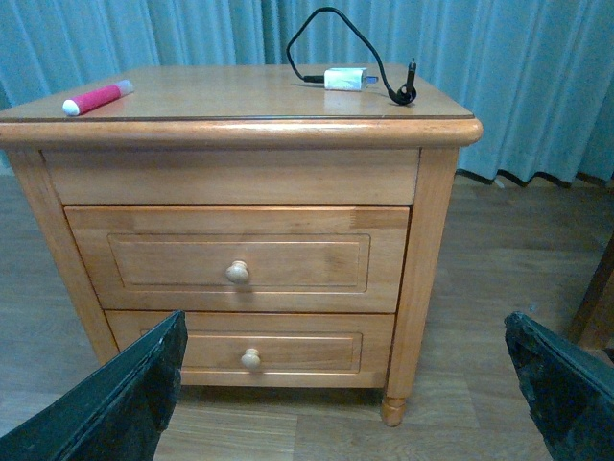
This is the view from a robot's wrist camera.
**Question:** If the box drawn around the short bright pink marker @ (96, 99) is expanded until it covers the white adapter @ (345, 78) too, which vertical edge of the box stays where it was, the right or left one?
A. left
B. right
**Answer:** A.

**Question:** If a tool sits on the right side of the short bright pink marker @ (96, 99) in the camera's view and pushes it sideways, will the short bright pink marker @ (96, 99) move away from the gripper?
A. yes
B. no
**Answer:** A.

